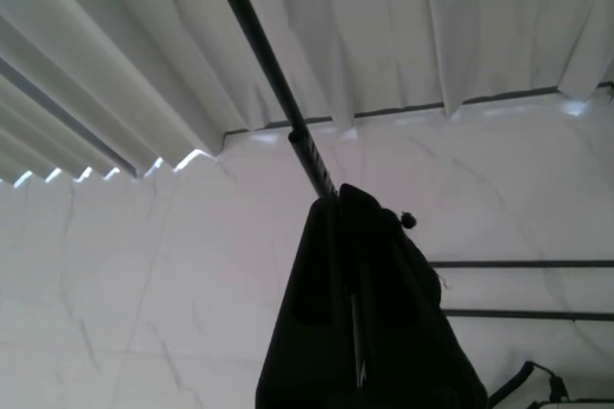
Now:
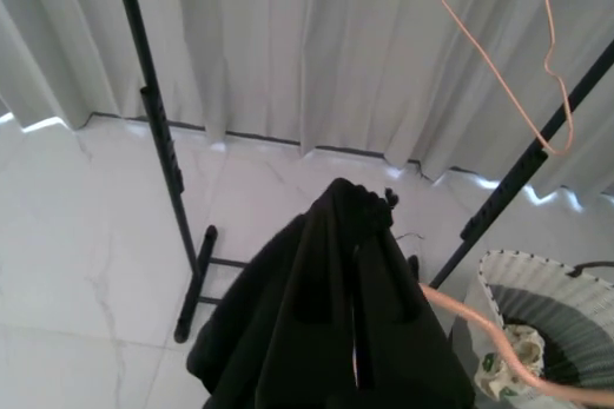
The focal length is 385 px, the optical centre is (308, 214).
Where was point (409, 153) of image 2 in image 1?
[600, 77]
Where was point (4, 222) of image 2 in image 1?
[183, 260]
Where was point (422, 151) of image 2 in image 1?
out of view
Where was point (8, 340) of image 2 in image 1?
[218, 370]
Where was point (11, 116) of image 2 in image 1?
[161, 159]
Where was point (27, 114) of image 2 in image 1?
[173, 154]
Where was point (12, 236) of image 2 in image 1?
[193, 272]
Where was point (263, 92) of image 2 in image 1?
[389, 60]
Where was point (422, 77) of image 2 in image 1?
out of view
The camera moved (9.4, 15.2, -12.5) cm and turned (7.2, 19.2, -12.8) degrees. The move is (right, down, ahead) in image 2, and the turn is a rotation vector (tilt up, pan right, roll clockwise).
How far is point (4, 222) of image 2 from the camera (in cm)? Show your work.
In image 1: (183, 260)
Lens distortion: small
Without the rotation = (183, 260) rotated by (-7.2, -19.2, 12.8) degrees = (-4, 272)
Shift in y = 272 − 222 = 50 px
Pixels from centre = 272 − 214 = 58 px
Depth = (focal length × move down − pixels from centre × move ahead) / shift = (385 × 15.2 − 58 × (-12.5)) / 50 = (5852 − (-725)) / 50 = 6577 / 50 = 131.5 cm
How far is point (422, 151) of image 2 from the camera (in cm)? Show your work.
In image 1: out of view, so can't triangulate
Depth ≈ 160.8 cm
